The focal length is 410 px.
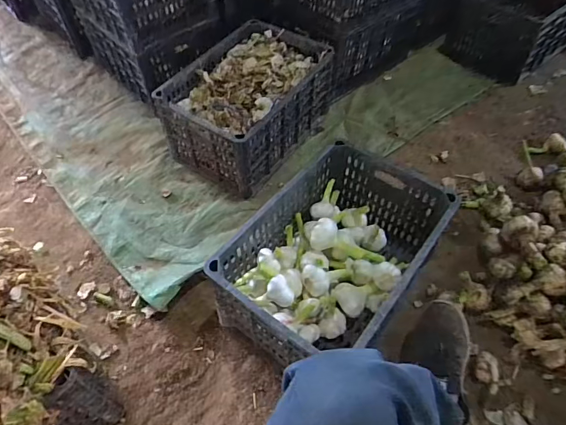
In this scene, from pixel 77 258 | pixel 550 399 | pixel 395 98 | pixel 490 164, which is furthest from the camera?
pixel 395 98

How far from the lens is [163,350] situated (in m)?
0.879

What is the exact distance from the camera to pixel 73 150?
1245 mm

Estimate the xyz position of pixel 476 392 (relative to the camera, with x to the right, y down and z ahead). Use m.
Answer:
(0.386, 0.360, 0.837)

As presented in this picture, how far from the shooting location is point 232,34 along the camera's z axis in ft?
4.010

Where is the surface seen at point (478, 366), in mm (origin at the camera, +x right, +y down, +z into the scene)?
(397, 312, 846)

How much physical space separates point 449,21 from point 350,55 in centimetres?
52.5

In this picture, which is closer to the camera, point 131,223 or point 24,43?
point 131,223

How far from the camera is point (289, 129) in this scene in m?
1.176

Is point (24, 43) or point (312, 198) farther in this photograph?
point (24, 43)

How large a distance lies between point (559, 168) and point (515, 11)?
673mm

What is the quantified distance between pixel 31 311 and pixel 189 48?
0.925 metres

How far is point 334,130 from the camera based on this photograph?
1.301 m

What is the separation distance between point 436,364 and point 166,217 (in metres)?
0.718

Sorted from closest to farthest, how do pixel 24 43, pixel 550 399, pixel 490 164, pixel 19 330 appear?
1. pixel 19 330
2. pixel 550 399
3. pixel 490 164
4. pixel 24 43

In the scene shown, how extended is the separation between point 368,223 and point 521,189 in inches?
19.27

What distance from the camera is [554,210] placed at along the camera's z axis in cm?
107.1

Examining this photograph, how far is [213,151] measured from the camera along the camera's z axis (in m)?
1.067

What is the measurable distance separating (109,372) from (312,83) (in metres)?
0.889

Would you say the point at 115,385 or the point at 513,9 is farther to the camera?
the point at 513,9

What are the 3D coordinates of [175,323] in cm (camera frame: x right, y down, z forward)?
(-24.4, 25.0, 91.8)

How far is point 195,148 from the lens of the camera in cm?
111.5

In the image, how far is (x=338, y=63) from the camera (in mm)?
1283
